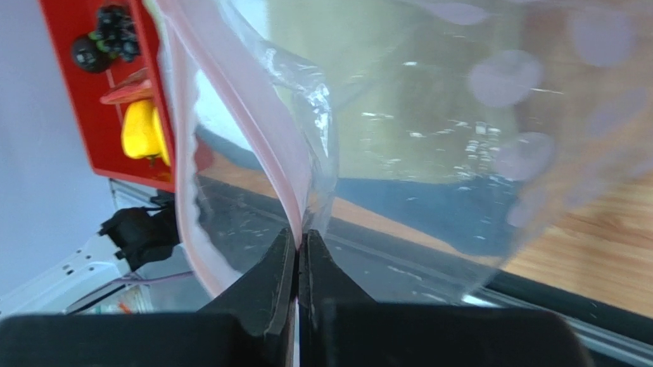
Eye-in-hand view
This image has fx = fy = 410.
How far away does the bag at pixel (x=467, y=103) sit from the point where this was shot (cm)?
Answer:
33.5 centimetres
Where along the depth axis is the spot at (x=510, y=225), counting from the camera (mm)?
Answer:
355 millimetres
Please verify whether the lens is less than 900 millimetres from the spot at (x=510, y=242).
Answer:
yes
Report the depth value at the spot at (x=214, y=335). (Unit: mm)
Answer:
35 millimetres
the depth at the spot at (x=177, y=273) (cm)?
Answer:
81.9 centimetres
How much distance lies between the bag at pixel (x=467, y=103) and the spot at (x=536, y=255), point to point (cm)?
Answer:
15.1 centimetres
